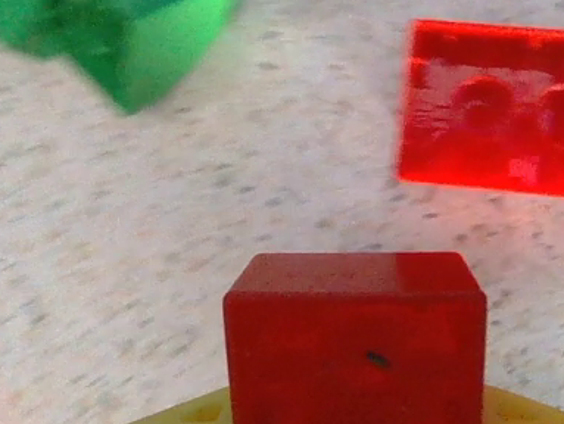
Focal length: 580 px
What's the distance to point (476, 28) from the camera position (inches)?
4 in

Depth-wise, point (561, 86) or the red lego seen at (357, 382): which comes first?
the red lego seen at (357, 382)

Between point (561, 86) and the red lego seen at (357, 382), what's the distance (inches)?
3 in

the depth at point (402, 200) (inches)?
5 in

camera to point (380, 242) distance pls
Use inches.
5 in

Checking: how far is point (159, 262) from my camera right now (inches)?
6 in

